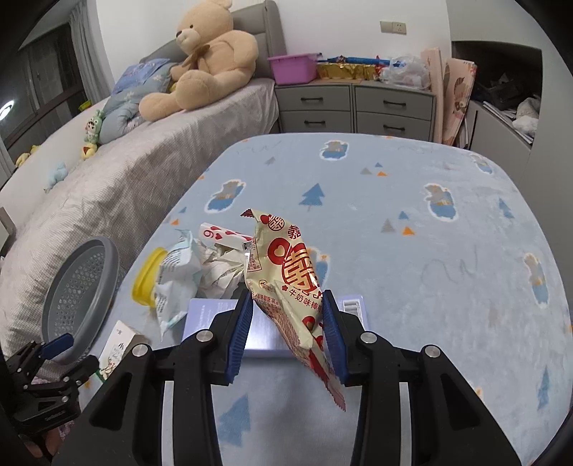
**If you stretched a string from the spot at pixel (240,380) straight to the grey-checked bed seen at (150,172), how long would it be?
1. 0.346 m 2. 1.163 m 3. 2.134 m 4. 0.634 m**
4. 0.634 m

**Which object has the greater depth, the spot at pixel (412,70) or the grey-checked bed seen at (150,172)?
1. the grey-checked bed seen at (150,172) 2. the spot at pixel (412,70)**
2. the spot at pixel (412,70)

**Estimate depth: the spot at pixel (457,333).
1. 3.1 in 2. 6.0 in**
2. 6.0 in

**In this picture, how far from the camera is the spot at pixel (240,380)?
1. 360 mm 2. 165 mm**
2. 165 mm

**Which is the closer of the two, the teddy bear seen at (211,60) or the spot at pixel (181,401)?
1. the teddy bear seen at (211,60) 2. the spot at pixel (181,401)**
2. the spot at pixel (181,401)

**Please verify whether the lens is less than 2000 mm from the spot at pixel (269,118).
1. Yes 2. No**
1. Yes

